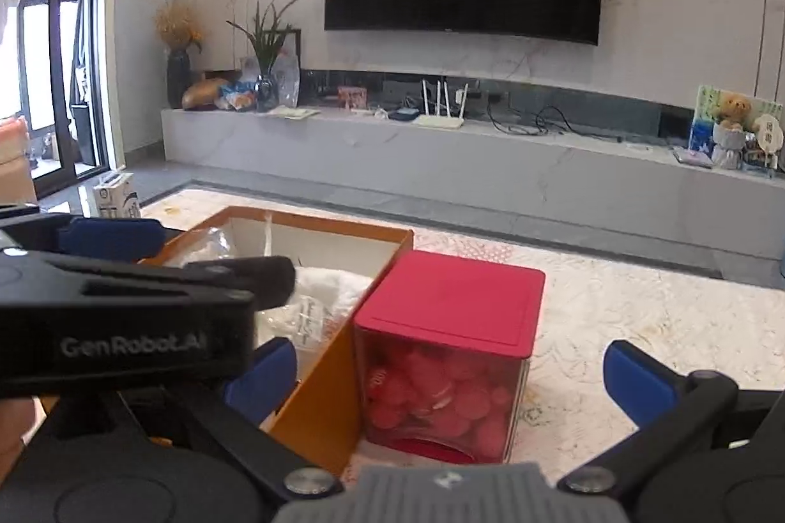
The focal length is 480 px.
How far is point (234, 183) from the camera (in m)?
2.088
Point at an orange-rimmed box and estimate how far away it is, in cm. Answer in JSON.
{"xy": [318, 423], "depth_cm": 27.4}
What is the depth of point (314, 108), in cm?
216.8
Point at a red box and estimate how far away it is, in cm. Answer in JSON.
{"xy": [446, 333], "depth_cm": 30.1}
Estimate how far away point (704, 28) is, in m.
1.604
